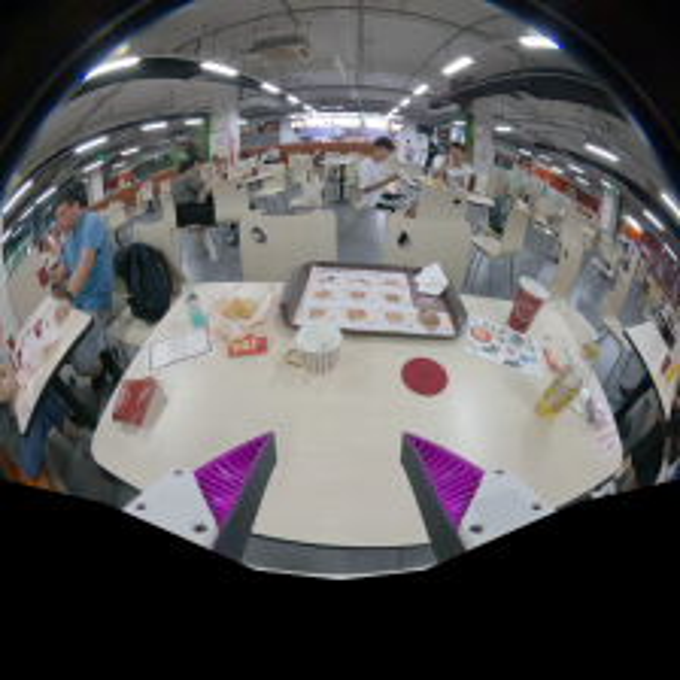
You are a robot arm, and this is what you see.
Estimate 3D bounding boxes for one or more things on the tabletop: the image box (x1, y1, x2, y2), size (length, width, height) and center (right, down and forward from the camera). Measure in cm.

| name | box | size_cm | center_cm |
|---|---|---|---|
| white striped cup | [294, 322, 343, 373] | [7.9, 7.5, 5.9] | [-3.7, 1.6, 47.9] |

